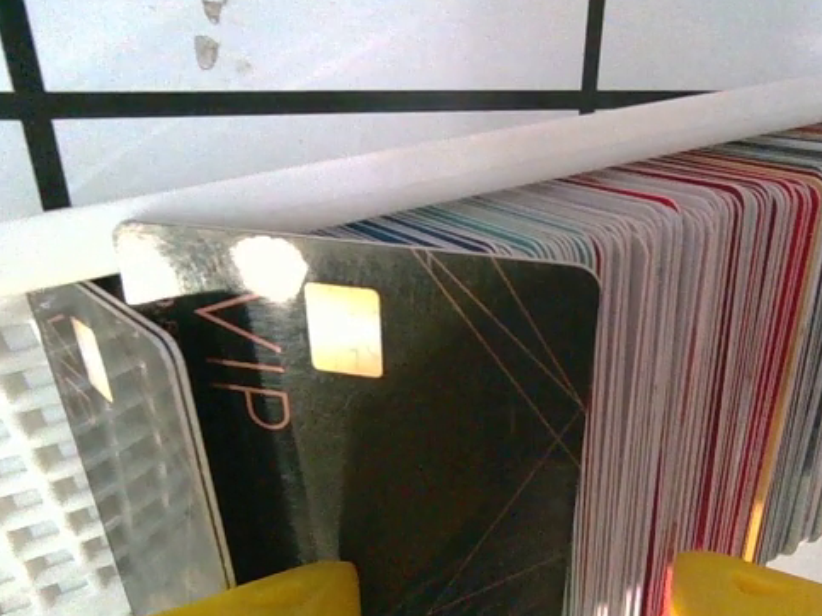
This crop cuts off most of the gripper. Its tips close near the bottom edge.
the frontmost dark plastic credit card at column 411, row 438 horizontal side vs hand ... left
